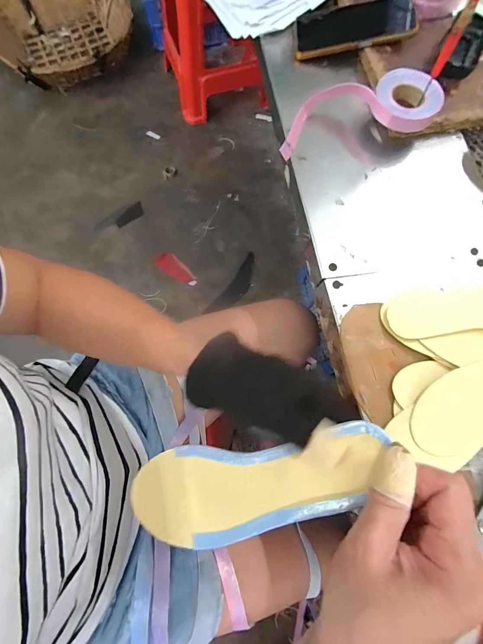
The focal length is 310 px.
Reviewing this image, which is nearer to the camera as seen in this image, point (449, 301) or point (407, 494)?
point (407, 494)

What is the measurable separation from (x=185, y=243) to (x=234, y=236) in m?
0.187

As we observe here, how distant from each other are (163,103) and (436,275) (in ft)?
4.839

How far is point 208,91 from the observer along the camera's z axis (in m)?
1.242

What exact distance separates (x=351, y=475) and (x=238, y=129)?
146.4 cm

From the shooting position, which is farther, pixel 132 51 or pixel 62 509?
pixel 132 51

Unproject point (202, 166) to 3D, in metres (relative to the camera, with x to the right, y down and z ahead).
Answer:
(-0.163, -0.653, 1.303)

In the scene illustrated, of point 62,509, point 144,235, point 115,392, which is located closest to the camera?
point 62,509

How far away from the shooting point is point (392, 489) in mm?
160

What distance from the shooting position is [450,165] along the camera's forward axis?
0.404 meters

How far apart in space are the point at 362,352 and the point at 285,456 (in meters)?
0.174

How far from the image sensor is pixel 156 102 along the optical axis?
1.378 meters

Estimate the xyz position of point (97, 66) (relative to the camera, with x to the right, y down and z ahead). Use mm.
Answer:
(-619, -1095, 1329)

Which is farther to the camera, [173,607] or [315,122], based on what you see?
[315,122]

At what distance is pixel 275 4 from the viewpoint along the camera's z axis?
46.7 centimetres

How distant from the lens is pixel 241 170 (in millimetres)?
1264

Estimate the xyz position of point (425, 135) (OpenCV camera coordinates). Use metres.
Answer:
(0.247, -0.250, 0.416)

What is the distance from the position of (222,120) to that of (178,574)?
1.509 m

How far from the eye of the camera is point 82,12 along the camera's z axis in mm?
1448

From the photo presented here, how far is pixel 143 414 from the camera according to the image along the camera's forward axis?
40.4cm

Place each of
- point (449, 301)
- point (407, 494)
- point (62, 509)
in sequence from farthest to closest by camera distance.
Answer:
point (449, 301) > point (62, 509) > point (407, 494)

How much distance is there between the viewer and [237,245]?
1174 mm

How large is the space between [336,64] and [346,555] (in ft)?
1.919
